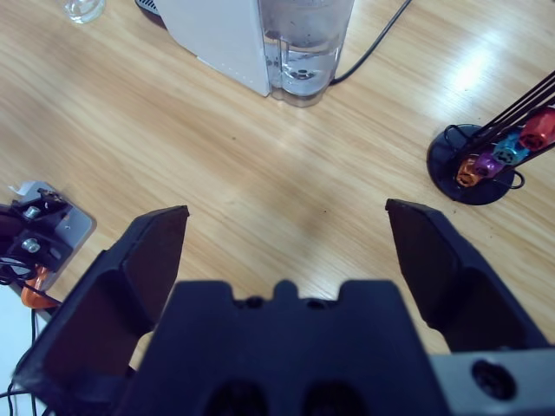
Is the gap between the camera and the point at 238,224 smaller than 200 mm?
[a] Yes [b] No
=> [b]
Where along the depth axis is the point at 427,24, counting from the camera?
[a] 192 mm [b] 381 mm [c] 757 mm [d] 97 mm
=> [b]
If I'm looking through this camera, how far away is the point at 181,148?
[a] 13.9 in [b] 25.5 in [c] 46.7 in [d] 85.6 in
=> [a]
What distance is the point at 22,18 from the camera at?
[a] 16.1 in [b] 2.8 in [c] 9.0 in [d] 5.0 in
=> [a]
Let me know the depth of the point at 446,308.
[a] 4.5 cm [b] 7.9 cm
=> [b]
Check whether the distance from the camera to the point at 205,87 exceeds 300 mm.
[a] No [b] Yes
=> [b]
